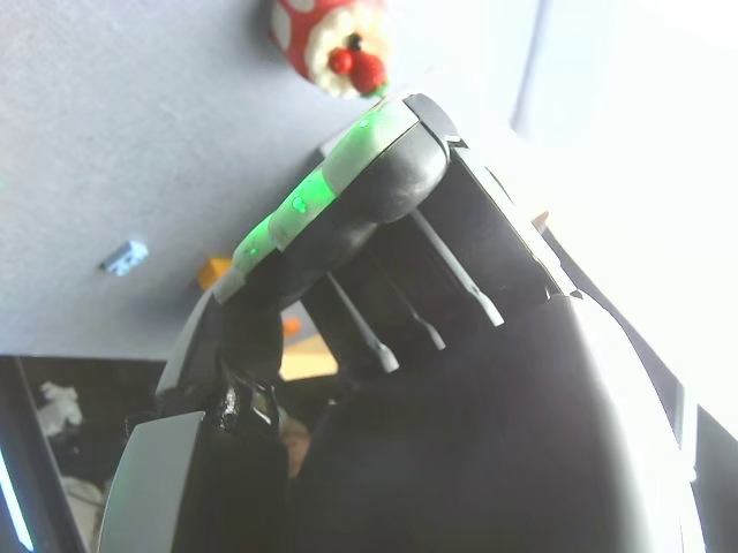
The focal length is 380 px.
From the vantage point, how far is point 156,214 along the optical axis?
0.310 metres

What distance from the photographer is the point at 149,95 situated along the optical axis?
0.229 m

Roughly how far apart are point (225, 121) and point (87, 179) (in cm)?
9.9

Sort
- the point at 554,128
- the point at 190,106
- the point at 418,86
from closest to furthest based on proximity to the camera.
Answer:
the point at 190,106, the point at 418,86, the point at 554,128

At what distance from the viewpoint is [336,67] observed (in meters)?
0.226

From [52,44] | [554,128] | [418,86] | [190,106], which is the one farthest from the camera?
[554,128]

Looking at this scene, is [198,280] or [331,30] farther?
[198,280]

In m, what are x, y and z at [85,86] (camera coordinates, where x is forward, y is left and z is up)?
(0.205, 0.171, 0.115)

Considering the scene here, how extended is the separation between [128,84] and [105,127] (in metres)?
0.033

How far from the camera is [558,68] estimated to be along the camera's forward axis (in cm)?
41.6

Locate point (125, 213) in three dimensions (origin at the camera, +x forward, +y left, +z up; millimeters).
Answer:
(291, 208, 62)

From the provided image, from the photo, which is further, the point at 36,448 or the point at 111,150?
the point at 36,448

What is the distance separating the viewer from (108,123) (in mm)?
229

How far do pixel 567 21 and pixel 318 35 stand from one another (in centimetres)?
29.5

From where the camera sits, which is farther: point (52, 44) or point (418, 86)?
point (418, 86)

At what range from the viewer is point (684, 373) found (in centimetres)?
55.7

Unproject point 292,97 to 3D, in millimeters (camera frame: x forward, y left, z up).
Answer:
(289, 78, 150)

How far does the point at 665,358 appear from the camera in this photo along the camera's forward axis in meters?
0.600

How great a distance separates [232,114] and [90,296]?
0.220 metres

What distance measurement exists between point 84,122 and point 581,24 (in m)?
0.424

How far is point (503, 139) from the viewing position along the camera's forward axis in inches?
12.73

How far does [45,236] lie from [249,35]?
0.203 m

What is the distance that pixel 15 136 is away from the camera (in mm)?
205
